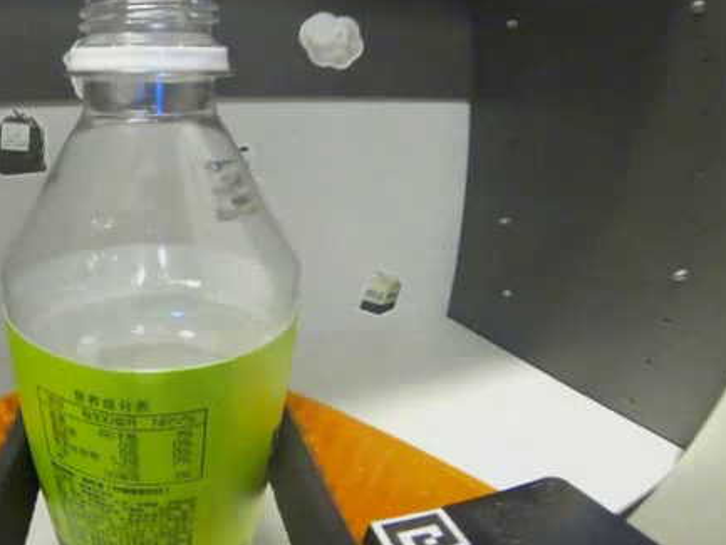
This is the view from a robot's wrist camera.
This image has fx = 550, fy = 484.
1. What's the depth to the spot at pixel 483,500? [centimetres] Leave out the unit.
9.4
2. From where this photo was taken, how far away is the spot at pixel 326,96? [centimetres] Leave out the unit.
35.1
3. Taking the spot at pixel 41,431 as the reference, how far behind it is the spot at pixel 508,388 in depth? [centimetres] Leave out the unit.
27.2
